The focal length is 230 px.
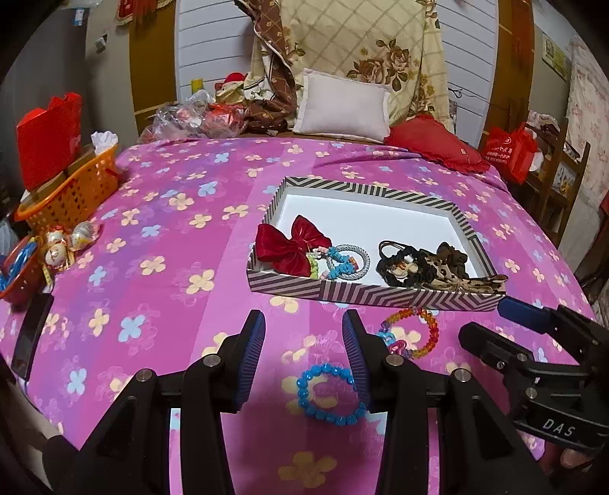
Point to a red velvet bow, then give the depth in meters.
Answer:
[289, 246], 0.282 meters

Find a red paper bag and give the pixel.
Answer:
(50, 139)

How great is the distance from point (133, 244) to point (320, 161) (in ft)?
1.395

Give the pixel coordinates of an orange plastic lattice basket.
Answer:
(82, 190)

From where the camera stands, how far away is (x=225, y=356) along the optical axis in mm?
82

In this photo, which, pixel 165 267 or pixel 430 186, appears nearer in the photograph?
pixel 165 267

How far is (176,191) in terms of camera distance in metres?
0.421

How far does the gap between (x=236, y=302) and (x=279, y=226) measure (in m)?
0.140

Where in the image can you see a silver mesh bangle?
[366, 262]

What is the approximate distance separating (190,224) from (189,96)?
108.2cm

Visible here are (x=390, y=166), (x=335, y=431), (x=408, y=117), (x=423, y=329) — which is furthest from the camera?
(x=408, y=117)

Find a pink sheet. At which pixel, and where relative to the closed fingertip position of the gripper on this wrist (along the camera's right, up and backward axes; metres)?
(160, 229), offset (-0.238, 0.079, -0.202)

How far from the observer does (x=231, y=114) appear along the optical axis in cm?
79.6

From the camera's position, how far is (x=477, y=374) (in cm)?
18.0

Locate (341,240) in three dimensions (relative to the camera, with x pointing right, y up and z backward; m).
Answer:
(0.051, 0.021, -0.325)

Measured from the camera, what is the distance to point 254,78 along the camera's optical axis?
2.671ft

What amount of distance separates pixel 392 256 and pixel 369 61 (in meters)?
1.016

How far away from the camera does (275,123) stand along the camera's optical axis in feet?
2.722

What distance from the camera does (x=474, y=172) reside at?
60.3 cm

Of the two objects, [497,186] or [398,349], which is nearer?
[398,349]

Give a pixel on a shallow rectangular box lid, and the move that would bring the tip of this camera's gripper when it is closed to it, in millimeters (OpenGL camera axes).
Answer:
(362, 295), offset (59, -6, -105)

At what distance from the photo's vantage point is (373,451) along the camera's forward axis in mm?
137

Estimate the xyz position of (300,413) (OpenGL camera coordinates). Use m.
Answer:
(-0.003, -0.132, -0.165)
